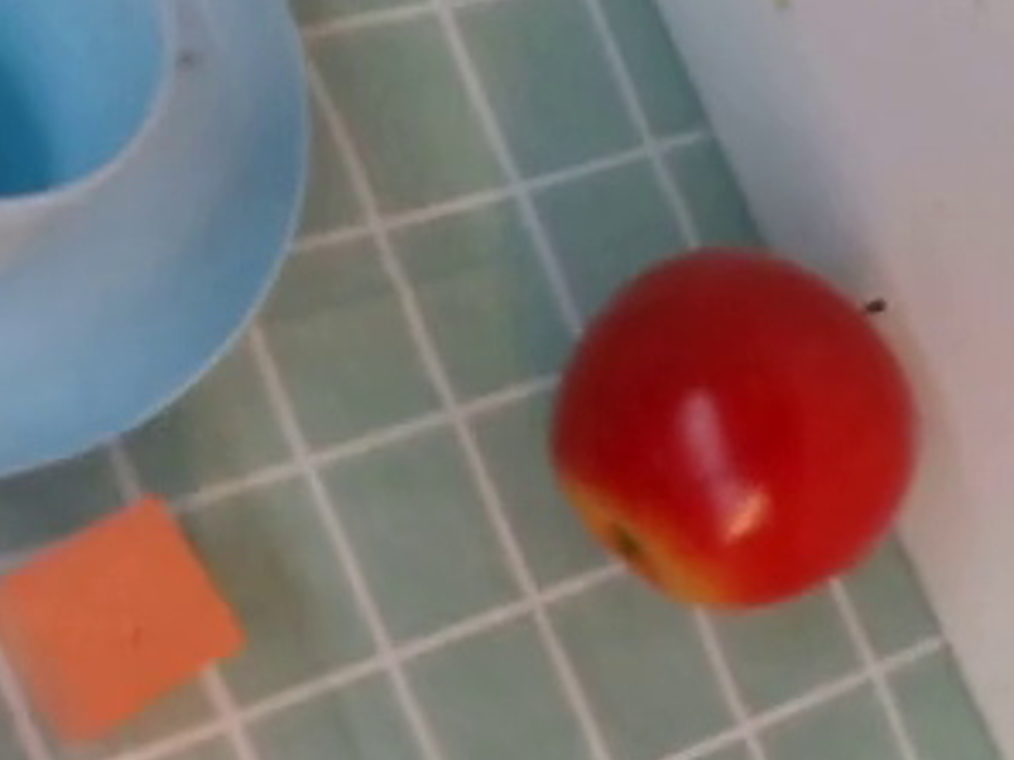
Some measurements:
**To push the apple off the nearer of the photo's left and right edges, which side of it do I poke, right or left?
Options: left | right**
left

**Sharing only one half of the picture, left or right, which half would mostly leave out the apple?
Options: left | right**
left

